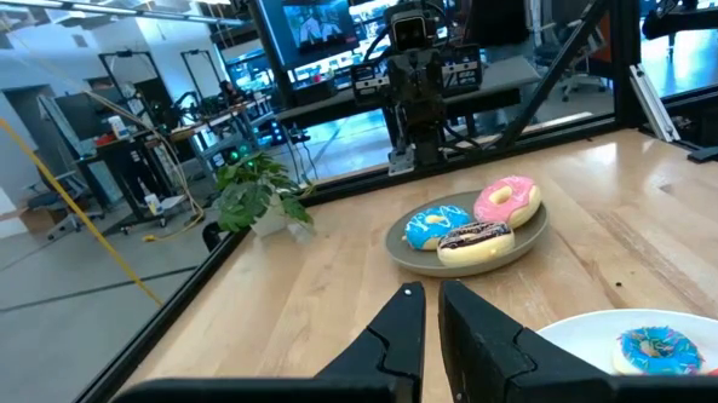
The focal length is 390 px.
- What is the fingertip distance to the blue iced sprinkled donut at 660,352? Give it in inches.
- 8.8 inches
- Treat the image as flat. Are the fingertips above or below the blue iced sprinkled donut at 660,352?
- above
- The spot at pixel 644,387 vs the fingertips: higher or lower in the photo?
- lower
